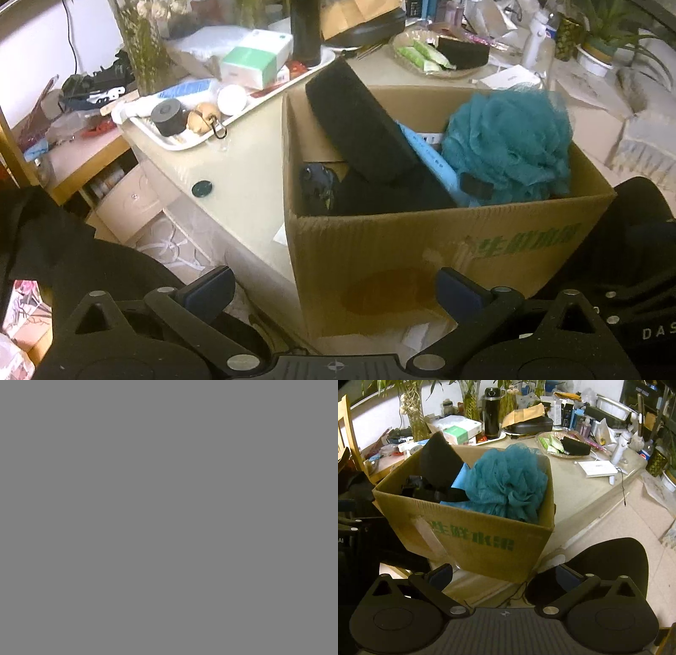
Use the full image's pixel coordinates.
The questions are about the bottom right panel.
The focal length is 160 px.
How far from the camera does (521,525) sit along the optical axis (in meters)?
0.155

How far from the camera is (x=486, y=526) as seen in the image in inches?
6.59

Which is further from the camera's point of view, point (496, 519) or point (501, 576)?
point (501, 576)

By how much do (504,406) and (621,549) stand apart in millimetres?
859

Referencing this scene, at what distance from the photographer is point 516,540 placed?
0.174 m

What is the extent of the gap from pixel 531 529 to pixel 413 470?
0.862ft

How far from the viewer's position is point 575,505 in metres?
0.418

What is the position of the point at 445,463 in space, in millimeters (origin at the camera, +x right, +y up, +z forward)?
(-108, 113, 254)

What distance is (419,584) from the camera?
0.236ft

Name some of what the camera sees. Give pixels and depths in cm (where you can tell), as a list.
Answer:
- basket (559, 443): 55.4 cm
- wooden chair (353, 436)
- blue wet-wipe pack (458, 479): 23.2 cm
- black foam block (437, 460): 25.0 cm
- brown cardboard box (485, 540): 18.6 cm
- teal mesh bath pouf (507, 479)

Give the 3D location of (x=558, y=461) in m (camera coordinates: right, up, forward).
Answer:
(0.203, 0.245, 0.539)

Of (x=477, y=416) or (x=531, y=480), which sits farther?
(x=477, y=416)

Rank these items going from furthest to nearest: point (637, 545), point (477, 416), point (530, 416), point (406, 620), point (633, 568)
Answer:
point (477, 416), point (530, 416), point (637, 545), point (633, 568), point (406, 620)

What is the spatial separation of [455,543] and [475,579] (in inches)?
5.40

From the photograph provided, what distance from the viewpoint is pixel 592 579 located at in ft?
0.264

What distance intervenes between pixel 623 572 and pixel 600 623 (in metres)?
0.169

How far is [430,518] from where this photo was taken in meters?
0.181

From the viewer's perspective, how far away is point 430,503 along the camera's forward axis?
0.528ft
